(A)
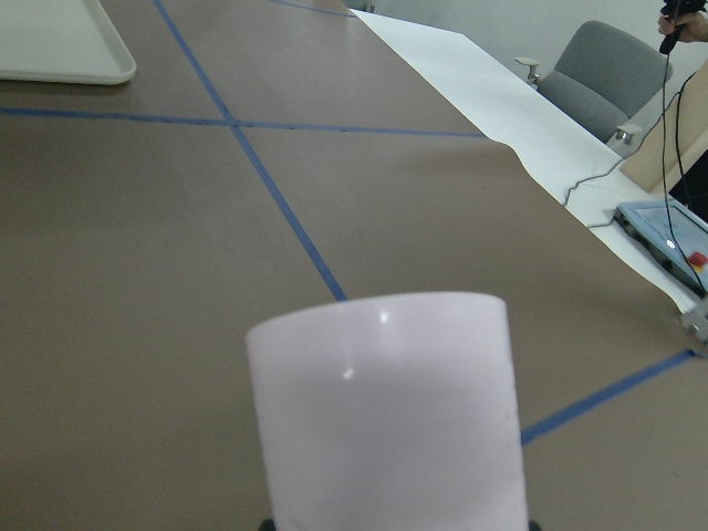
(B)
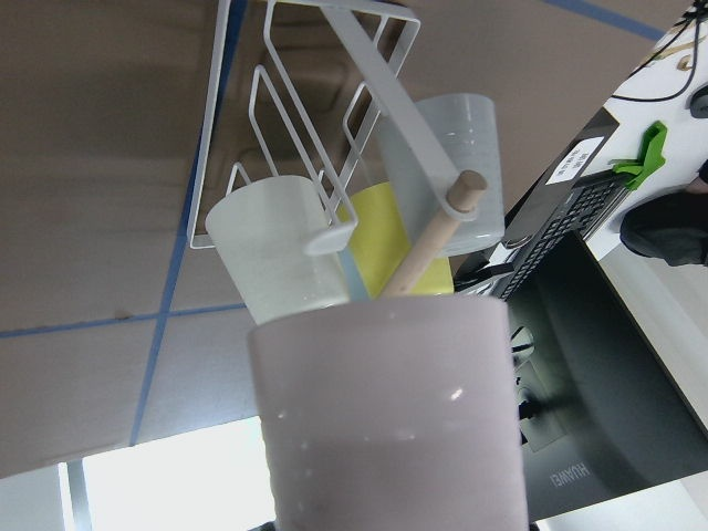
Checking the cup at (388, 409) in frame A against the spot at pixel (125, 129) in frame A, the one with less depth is the cup at (388, 409) in frame A.
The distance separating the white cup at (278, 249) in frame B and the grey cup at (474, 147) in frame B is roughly 113 mm.
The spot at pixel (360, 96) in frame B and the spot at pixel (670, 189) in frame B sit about 901 mm from each other.
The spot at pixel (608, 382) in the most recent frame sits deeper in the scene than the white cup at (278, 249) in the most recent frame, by 409 mm.
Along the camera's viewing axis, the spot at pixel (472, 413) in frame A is 115 mm out.
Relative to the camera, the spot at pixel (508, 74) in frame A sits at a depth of 1462 mm.
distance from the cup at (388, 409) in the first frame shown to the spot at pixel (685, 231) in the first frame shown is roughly 1031 mm
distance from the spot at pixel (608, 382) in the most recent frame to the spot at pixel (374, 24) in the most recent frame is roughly 560 mm
